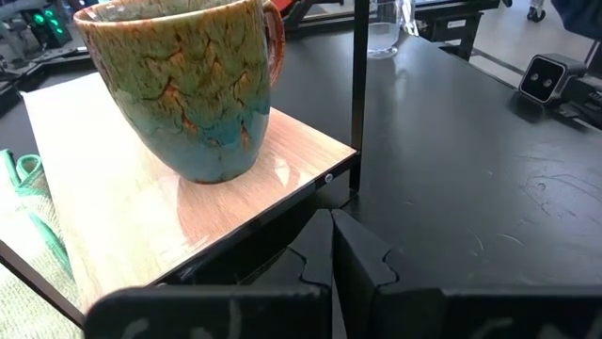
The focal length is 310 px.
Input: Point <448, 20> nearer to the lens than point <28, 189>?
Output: no
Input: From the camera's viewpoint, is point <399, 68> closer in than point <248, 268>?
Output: no
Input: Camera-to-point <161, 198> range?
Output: around 216 mm
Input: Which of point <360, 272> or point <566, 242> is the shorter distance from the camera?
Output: point <360, 272>
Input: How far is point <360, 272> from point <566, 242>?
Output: around 228 mm
